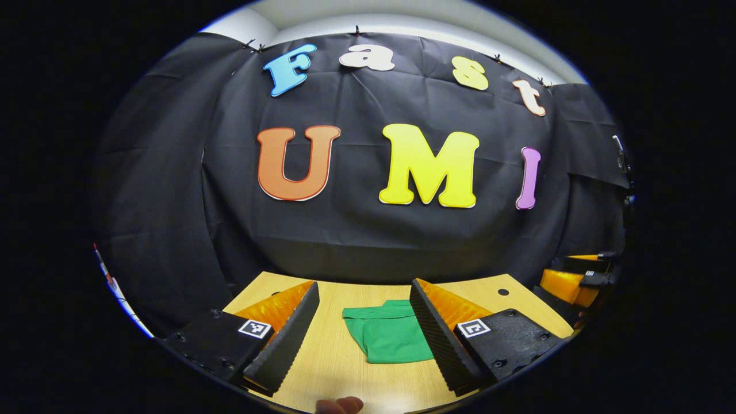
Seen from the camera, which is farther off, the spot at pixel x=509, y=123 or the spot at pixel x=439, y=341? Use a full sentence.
Depth comparison of the spot at pixel x=509, y=123 and the spot at pixel x=439, y=341: the farther is the spot at pixel x=509, y=123.
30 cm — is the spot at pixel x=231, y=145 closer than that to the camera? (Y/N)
N.
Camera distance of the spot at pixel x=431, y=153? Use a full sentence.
In camera coordinates, the spot at pixel x=431, y=153 has a depth of 52.7 cm.
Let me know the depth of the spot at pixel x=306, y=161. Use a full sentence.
The spot at pixel x=306, y=161 is at a depth of 55.0 cm.
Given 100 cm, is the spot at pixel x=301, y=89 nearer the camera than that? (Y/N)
Y.
